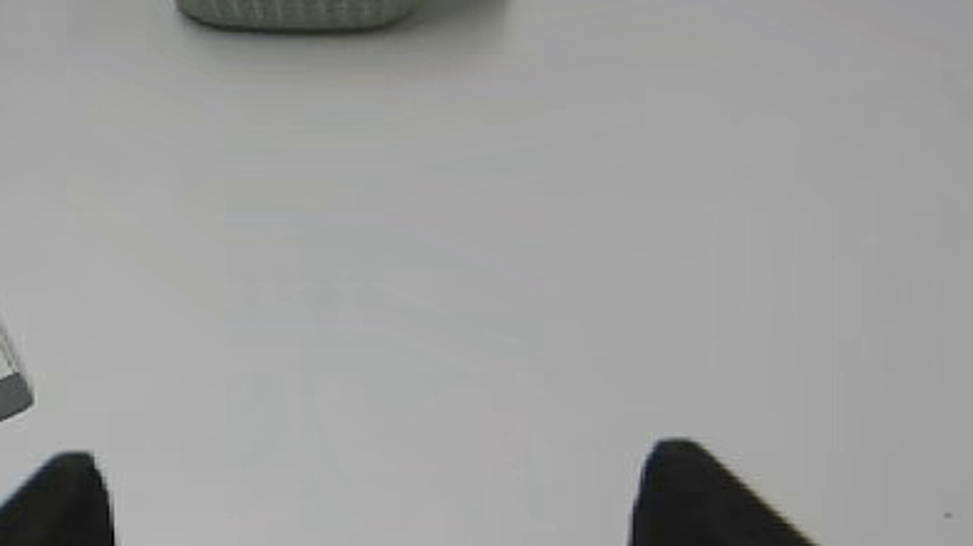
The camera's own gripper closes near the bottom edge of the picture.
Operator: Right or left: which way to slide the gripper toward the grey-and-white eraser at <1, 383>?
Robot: left
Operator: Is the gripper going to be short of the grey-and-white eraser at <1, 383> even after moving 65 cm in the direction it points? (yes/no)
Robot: No
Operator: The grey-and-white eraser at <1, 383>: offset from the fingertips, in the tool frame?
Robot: Left 12.6 cm / down 13.3 cm / forward 27.6 cm
